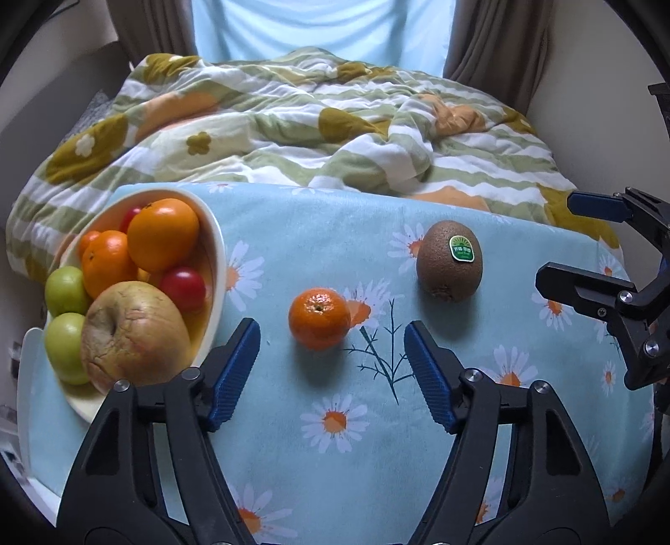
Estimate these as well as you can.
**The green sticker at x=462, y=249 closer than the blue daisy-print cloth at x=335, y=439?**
No

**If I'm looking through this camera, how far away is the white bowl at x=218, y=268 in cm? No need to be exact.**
15

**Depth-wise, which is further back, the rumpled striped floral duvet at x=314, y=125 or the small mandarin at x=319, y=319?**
rumpled striped floral duvet

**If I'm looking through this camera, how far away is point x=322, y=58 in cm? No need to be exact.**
81

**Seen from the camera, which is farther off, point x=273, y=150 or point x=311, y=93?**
point x=311, y=93

